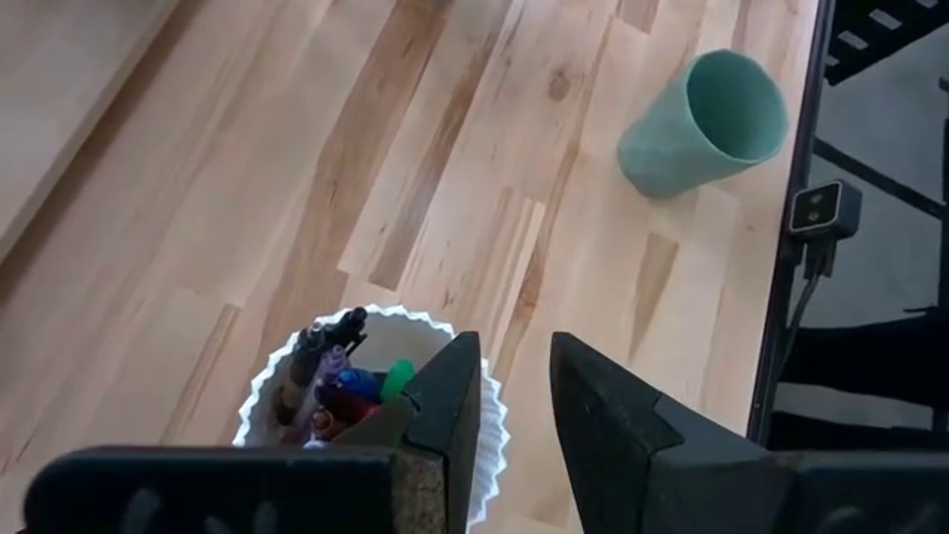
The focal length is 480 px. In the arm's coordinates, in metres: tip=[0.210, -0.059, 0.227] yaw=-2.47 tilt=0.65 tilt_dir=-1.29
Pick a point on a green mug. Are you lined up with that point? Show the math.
Green mug: at (693, 147)
Going straight down, the gripper lands at: (400, 380)
Offset right in the image ~ 0.190 m
Offset up in the image ~ 0.157 m
Image right, in the arm's axes = (cos(yaw), sin(yaw)) = (cos(-2.47), sin(-2.47)) = (-0.783, -0.622)
Image up, in the arm's axes = (-sin(yaw), cos(yaw)) = (0.622, -0.783)
Move = offset right * image right + offset up * image up = 0.190 * (-0.783, -0.622) + 0.157 * (0.622, -0.783) = (-0.051, -0.241) m
Target = tip + move = (0.210, -0.059) + (-0.051, -0.241) = (0.159, -0.300) m
Length of the move = sqrt((-0.051)**2 + (-0.241)**2) = 0.246 m
Lined up (within 0.02 m)? 0.246 >= 0.02, so no
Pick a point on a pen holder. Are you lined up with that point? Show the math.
Pen holder: at (409, 335)
Going straight down, the gripper lands at: (400, 380)
Offset right in the image ~ -0.009 m
Offset up in the image ~ 0.017 m
Image right, in the arm's axes = (cos(yaw), sin(yaw)) = (cos(-2.47), sin(-2.47)) = (-0.783, -0.622)
Image up, in the arm's axes = (-sin(yaw), cos(yaw)) = (0.622, -0.783)
Move = offset right * image right + offset up * image up = -0.009 * (-0.783, -0.622) + 0.017 * (0.622, -0.783) = (0.018, -0.008) m
Target = tip + move = (0.210, -0.059) + (0.018, -0.008) = (0.228, -0.067) m
Length of the move = sqrt(0.018**2 + (-0.008)**2) = 0.01970 m
Lined up (within 0.02 m)? 0.01970 < 0.02, so yes
